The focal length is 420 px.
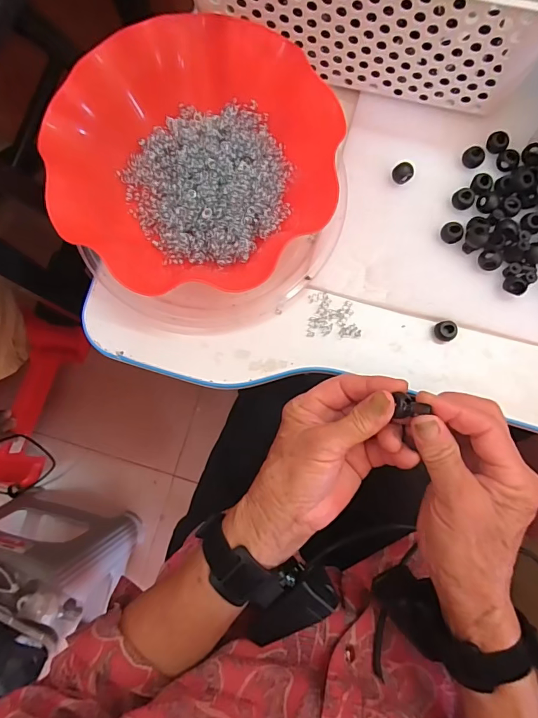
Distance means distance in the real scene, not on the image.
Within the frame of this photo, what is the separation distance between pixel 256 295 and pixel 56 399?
2.549 ft

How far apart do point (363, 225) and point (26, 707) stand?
42.0 centimetres

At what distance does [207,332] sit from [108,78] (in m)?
0.22

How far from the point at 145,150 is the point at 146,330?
0.16 m

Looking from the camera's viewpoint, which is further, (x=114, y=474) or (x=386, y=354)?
(x=114, y=474)

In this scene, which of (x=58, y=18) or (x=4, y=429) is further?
(x=4, y=429)

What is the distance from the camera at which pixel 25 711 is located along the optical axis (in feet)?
0.86

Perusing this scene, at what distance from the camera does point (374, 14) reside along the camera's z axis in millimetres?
304

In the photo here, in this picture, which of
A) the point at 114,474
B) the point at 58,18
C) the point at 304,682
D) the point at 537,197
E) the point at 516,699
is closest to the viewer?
the point at 516,699

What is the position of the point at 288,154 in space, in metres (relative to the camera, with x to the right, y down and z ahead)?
(0.017, -0.178, 0.363)

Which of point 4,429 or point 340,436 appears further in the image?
point 4,429

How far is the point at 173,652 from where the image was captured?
0.960 feet

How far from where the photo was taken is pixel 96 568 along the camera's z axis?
785 mm

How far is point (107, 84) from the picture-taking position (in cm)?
34.3

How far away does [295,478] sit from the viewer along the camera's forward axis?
0.921ft

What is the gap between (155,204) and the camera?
361 millimetres

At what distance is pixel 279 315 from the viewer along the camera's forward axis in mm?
361

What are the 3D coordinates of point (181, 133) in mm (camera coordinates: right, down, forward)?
(-76, -196, 363)

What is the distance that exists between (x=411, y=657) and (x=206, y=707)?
0.667 ft

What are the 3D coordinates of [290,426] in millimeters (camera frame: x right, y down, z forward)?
(16, 49, 305)

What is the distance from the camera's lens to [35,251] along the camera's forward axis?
1.958 ft

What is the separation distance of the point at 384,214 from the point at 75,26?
16.78 inches

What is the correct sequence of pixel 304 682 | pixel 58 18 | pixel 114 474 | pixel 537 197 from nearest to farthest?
pixel 304 682, pixel 537 197, pixel 58 18, pixel 114 474
